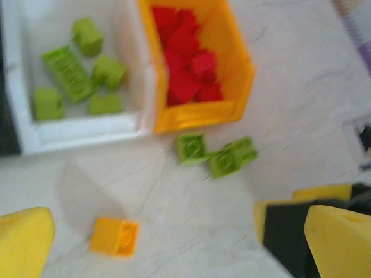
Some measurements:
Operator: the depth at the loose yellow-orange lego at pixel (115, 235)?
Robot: 22.4 cm
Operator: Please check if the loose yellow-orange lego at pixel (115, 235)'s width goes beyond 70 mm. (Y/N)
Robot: N
